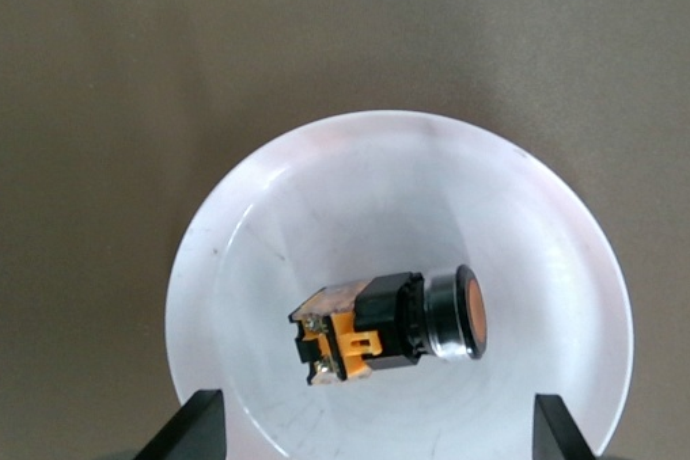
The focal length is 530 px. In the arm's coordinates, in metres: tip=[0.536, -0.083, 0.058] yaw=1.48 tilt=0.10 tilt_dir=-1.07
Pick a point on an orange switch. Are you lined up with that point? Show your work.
Orange switch: at (389, 324)
Spot straight below the gripper: (394, 370)
Error right in the image ≈ -0.002 m
Error up in the image ≈ 0.018 m
Image right, in the arm's axes = (cos(yaw), sin(yaw)) = (cos(1.48), sin(1.48)) = (0.091, 0.996)
Image up, in the arm's axes = (-sin(yaw), cos(yaw)) = (-0.996, 0.091)
Move = error right × image right + error up × image up = -0.002 × (0.091, 0.996) + 0.018 × (-0.996, 0.091) = (-0.018, 0.000) m
Goal = tip + move = (0.536, -0.083) + (-0.018, 0.000) = (0.518, -0.083) m
Length of the move = √((-0.018)² + 0.000²) = 0.018 m
Lined up (within 0.02 m)? 0.018 < 0.02, so yes
